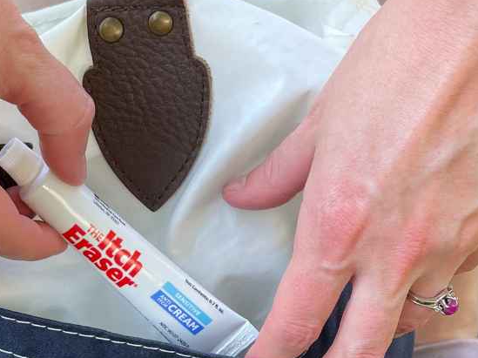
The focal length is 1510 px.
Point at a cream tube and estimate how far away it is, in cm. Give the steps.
Position in the image: (128, 260)
Endpoints: (0, 152), (239, 354)
Size in the image = √((239 - 0)² + (354 - 152)²) = 313 px
True size ≈ 11.0 cm
Depth = focal length × true size / size in the image = 1510 × 11.0 / 313 = 53.1 cm
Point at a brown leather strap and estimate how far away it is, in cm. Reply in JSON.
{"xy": [150, 70], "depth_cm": 55.2}
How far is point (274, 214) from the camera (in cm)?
56.4
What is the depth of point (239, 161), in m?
0.561
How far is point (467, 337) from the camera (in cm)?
72.0
